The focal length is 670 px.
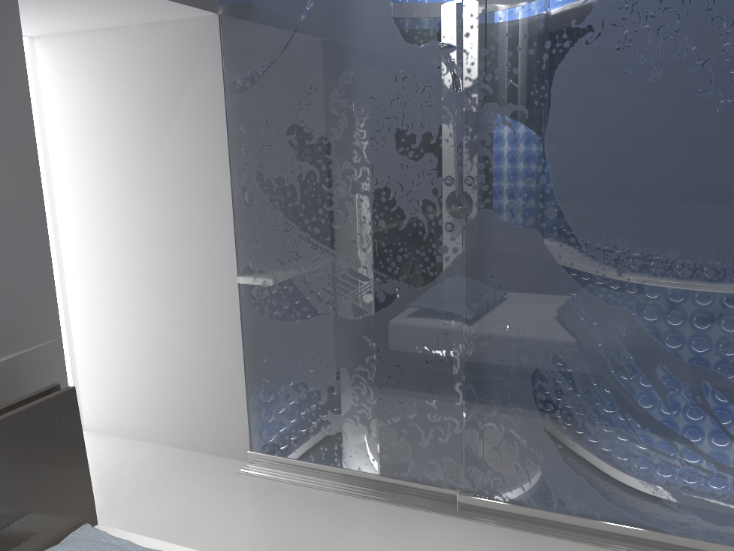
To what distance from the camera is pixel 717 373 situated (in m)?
2.20

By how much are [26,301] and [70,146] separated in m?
1.47

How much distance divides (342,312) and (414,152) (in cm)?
72

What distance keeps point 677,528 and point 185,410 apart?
2.19 m

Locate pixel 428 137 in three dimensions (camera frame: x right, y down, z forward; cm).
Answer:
(23, -51, 246)

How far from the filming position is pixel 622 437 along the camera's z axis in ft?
7.77

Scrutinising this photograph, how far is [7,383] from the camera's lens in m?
1.91

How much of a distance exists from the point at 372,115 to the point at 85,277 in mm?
1754

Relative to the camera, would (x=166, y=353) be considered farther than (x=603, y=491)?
Yes

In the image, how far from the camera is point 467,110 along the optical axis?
7.75ft

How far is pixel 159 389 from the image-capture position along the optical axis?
329 cm

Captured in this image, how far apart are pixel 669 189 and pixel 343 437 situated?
1.63 m

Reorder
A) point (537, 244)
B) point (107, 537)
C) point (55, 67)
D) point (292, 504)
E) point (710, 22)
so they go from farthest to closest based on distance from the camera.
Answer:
point (55, 67) > point (292, 504) > point (537, 244) > point (710, 22) > point (107, 537)

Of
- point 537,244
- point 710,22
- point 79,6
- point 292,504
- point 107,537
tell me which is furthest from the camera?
point 292,504

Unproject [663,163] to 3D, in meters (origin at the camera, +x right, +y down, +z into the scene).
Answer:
(0.95, -0.36, 2.14)

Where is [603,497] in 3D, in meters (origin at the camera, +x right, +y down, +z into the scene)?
(0.87, 0.81, 2.44)

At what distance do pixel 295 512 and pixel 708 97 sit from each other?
2132 mm

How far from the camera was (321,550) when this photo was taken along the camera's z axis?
2.46 metres

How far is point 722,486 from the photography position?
2263mm

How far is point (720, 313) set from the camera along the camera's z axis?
85.0 inches

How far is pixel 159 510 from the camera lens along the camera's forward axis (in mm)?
2766

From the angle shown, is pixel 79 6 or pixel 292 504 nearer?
pixel 79 6

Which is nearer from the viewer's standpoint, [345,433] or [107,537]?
[107,537]
